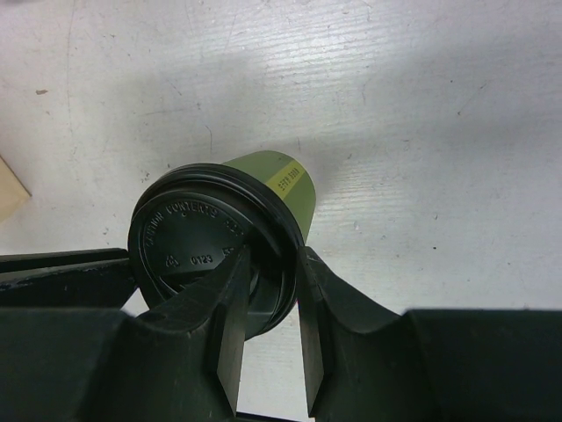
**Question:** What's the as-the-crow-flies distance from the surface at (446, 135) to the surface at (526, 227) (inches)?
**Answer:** 3.1 inches

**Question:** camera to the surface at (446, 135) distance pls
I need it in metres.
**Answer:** 0.215 metres

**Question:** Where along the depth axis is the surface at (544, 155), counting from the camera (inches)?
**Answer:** 8.0 inches

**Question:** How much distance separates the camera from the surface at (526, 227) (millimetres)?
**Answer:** 221 millimetres

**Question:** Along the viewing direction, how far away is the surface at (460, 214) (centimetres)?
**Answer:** 23.0 centimetres

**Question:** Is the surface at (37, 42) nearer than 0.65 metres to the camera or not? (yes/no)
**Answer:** yes

